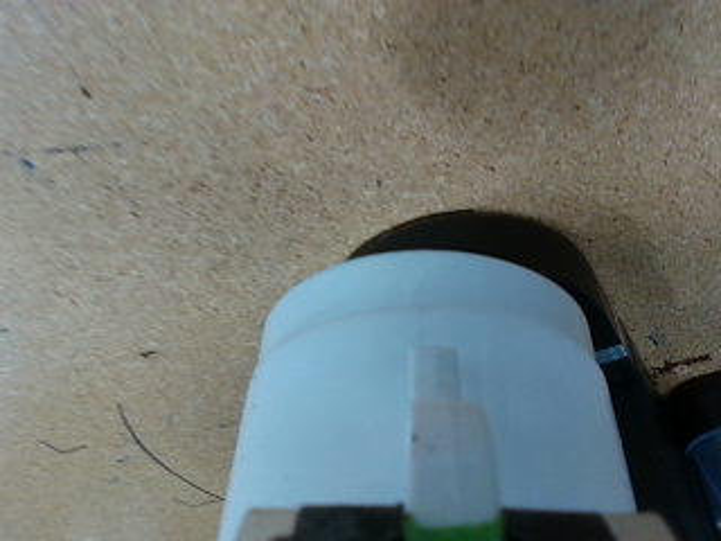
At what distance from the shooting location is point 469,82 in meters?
0.23

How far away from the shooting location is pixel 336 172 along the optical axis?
0.836 ft

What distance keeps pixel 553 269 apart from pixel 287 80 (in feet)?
0.38

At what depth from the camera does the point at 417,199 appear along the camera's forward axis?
10.42 inches

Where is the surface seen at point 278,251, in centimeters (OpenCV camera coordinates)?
(-3.9, -0.7, 28.6)

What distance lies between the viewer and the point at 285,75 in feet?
0.74

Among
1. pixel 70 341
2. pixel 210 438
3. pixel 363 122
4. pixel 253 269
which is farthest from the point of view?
pixel 210 438

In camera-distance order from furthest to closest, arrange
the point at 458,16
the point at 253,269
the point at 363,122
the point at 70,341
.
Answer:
1. the point at 70,341
2. the point at 253,269
3. the point at 363,122
4. the point at 458,16

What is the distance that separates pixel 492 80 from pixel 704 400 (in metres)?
0.22

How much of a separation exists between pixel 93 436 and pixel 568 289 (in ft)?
0.94

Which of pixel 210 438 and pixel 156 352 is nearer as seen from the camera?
pixel 156 352

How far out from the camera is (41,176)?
0.26m

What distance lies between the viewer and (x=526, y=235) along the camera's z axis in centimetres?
26.3

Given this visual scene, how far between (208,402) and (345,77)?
0.21 m

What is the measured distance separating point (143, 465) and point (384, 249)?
0.818ft

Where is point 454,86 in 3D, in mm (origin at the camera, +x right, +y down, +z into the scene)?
(27, -60, 228)

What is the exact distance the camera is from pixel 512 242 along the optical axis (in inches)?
10.18

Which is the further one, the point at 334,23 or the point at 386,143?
the point at 386,143

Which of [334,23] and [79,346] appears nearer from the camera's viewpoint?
[334,23]

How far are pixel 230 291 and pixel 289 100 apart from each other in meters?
0.10

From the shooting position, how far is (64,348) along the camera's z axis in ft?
1.10

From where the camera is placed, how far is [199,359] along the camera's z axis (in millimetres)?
343

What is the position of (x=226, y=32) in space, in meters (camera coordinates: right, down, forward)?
(-0.045, -0.073, 0.214)
